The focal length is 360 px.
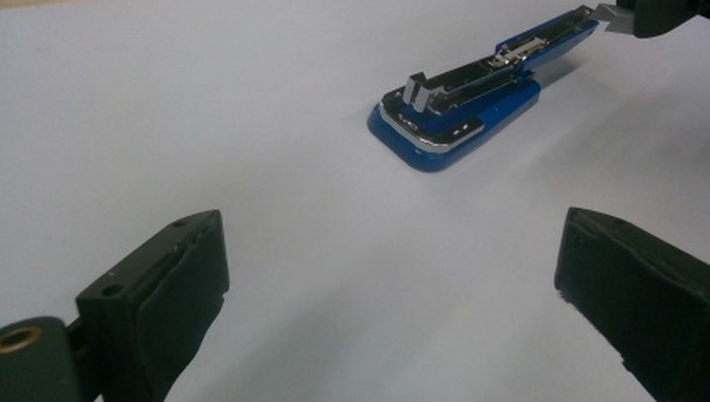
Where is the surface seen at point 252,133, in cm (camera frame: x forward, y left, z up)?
(20.8, 5.9, 3.9)

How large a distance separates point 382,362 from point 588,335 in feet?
0.307

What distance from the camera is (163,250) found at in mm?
72

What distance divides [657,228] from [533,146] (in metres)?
0.082

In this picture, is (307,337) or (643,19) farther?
(643,19)

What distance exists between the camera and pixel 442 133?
0.205m

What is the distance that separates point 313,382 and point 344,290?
0.038 meters

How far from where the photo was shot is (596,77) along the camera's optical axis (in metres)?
0.304

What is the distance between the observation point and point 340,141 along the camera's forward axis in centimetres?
21.3

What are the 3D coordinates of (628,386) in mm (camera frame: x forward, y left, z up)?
(147, -111, -75)

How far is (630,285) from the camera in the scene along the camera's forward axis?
64mm

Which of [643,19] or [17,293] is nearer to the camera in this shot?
[17,293]

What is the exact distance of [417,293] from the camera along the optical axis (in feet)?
0.525

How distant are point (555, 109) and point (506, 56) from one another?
62mm

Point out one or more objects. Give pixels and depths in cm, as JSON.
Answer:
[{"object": "stapler", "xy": [469, 104], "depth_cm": 22.5}]

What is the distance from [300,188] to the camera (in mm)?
188

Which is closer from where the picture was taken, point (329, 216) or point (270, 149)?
point (329, 216)

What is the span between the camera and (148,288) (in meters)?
0.063
